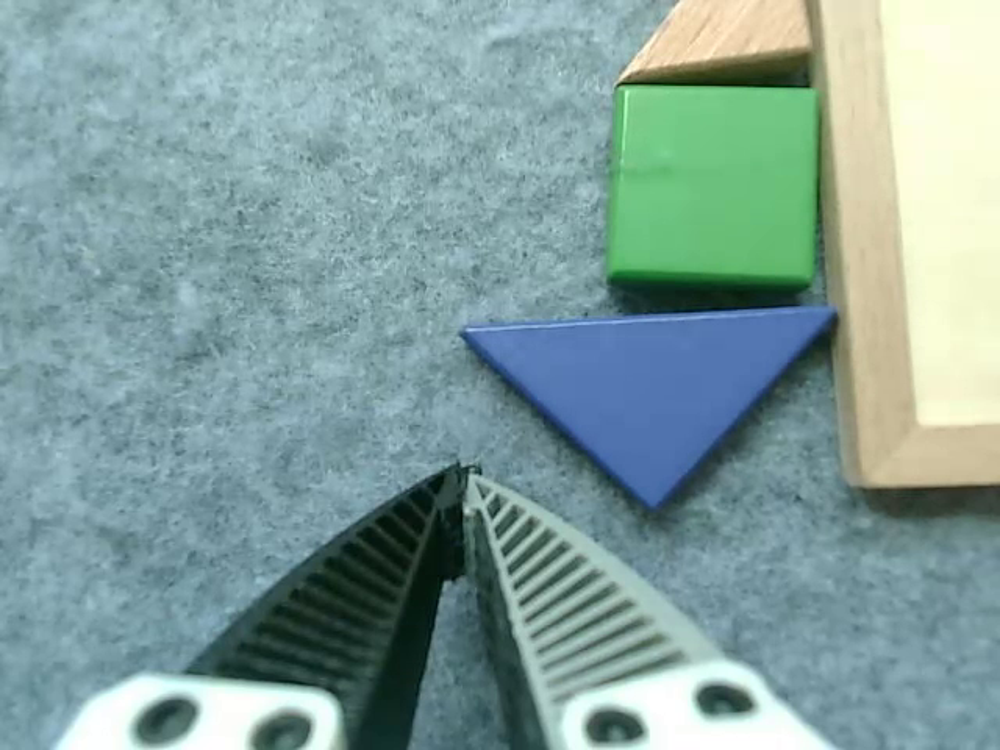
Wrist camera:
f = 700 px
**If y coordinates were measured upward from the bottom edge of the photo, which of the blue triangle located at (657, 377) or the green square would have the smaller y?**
the blue triangle

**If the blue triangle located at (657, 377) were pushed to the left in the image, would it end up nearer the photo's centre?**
yes

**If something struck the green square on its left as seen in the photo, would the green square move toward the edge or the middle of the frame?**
the edge

